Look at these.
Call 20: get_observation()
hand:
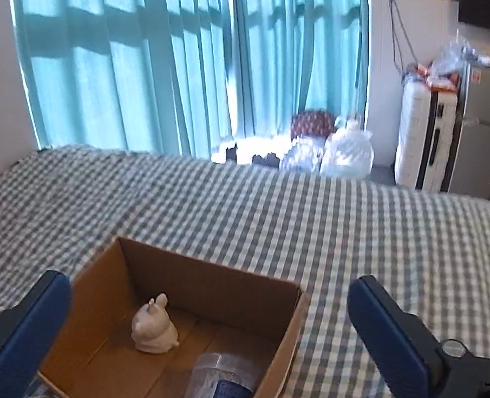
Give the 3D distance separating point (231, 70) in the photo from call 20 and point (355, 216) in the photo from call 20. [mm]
It's about 1920 millimeters.
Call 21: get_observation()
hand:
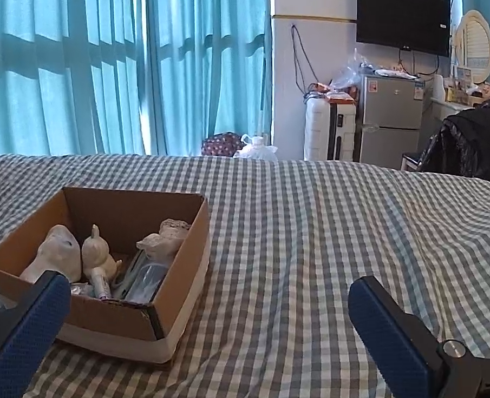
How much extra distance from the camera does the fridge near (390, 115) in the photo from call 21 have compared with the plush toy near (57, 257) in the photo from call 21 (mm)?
Roughly 1465 millimeters farther from the camera.
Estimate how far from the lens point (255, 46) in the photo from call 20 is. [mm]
Maybe 2095 millimeters.
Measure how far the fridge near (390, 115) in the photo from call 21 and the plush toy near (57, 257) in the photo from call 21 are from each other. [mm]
approx 1910 millimeters
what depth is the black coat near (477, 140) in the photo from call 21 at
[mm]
The depth is 1085 millimeters.
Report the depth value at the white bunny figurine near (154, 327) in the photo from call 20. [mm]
About 322 millimeters from the camera.
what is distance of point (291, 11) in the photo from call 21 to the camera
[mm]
1967 millimeters.
